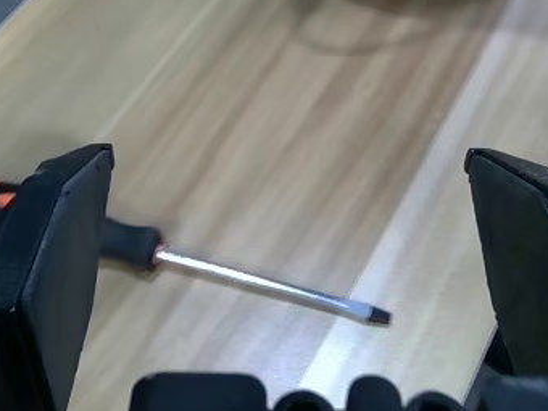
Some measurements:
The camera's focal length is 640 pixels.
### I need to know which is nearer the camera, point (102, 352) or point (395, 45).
point (102, 352)

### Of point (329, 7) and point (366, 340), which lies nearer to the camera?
point (366, 340)

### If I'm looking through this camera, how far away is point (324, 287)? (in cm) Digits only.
25.7

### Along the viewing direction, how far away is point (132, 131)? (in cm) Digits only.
29.8

